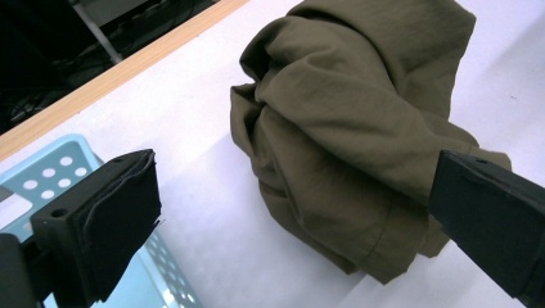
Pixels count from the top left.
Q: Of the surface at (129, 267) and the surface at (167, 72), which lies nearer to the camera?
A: The surface at (129, 267) is nearer the lens.
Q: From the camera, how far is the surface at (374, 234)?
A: Roughly 13 centimetres from the viewpoint.
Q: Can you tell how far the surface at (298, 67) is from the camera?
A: Looks like 12 centimetres.
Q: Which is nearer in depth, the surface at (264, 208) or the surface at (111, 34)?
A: It's the surface at (264, 208).
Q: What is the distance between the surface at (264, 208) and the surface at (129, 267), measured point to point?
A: It's about 12 centimetres.
